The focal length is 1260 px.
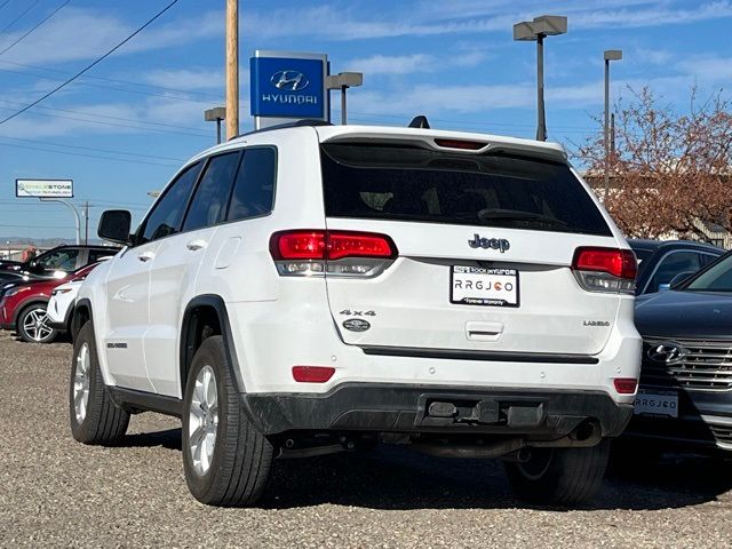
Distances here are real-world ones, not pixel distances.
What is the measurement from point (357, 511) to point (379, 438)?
0.64 meters

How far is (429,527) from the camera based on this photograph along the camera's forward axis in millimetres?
6035

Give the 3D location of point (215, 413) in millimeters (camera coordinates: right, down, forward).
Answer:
(-740, 683, 6215)

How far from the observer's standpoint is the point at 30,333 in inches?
854

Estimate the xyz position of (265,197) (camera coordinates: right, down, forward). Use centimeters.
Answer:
(-49, -38, 619)

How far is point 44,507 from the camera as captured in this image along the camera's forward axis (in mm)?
6359

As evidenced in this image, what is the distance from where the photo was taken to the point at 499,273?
5875mm

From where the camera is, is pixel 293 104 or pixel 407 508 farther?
pixel 293 104

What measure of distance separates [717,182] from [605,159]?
341cm

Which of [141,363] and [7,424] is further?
[7,424]

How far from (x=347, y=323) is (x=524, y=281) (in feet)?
2.94

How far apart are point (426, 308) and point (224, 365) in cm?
103

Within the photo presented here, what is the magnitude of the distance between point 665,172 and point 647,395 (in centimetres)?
2695

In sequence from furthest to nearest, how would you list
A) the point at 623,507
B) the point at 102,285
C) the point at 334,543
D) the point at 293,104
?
the point at 293,104 → the point at 102,285 → the point at 623,507 → the point at 334,543

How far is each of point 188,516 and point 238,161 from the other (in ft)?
6.33

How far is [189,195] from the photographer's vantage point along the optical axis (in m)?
7.50

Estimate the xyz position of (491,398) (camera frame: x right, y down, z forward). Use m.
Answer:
(0.57, 0.57, 5.77)

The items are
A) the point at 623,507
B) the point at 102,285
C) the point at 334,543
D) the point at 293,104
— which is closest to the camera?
the point at 334,543

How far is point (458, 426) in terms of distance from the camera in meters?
5.80

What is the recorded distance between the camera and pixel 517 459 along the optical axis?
6.52m

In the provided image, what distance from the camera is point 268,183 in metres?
6.25

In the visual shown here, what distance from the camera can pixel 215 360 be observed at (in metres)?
6.13
